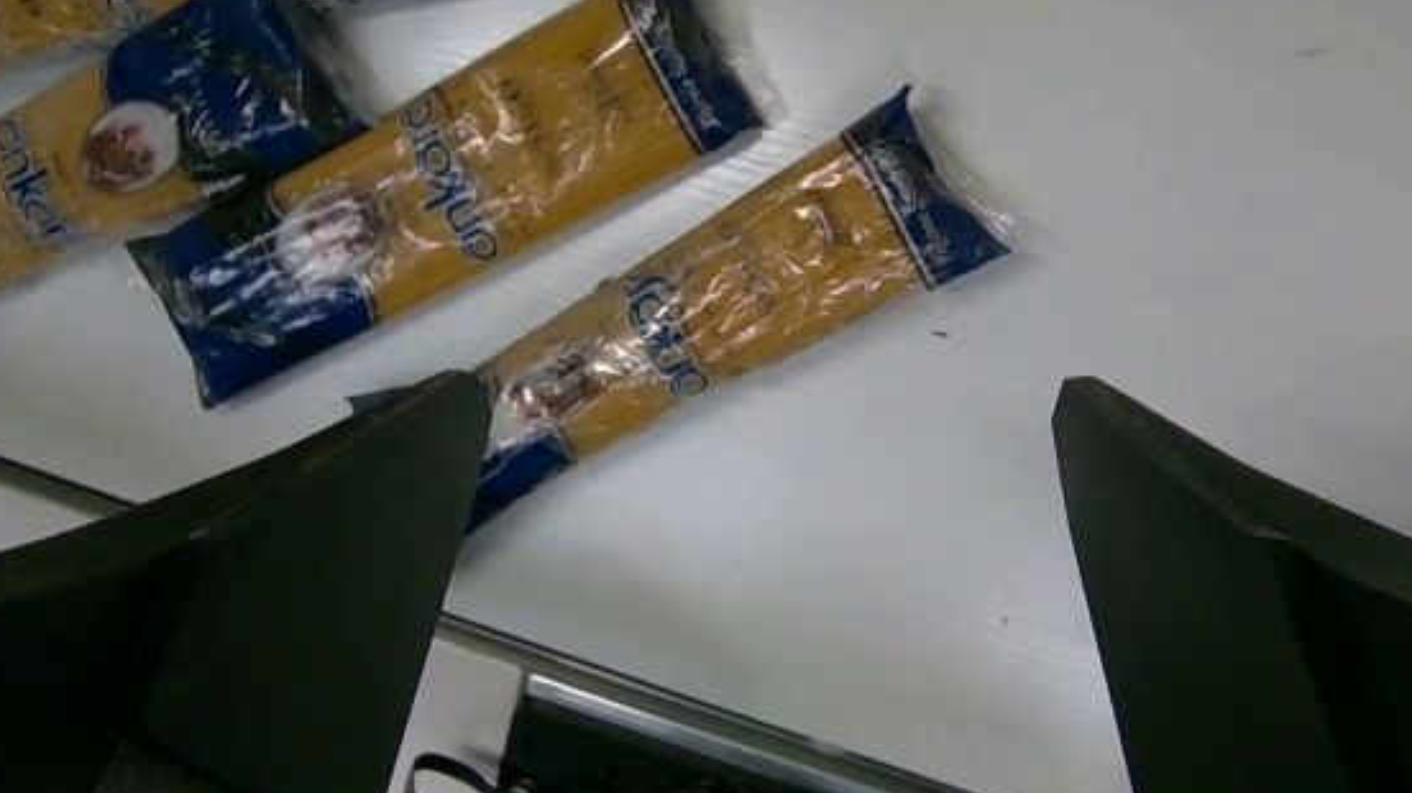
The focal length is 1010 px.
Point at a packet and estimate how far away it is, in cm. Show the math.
Pixel: (615, 93)
Endpoints: (403, 107), (490, 266)
Apparent size = sqrt((490 - 403)^2 + (266 - 107)^2) = 181 px
Real size: about 7.7 cm
Distance = focal length * real size / apparent size = 1010 * 7.7 / 181 = 43.0 cm
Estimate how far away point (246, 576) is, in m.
0.089
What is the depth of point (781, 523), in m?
0.424
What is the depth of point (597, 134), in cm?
40.9
